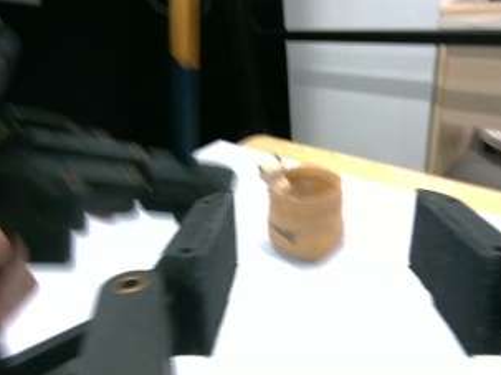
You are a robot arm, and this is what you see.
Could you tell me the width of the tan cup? About 0.070 metres across.
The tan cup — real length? around 0.099 metres
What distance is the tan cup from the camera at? I'd estimate 0.339 metres.
